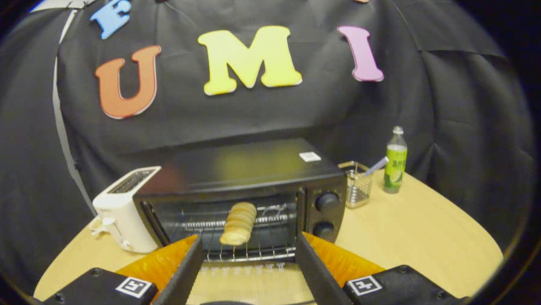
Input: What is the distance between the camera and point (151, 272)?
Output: around 7.3 centimetres
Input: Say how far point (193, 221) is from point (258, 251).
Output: around 16.5 centimetres
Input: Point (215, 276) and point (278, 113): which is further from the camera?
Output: point (278, 113)
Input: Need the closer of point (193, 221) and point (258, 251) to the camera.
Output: point (258, 251)
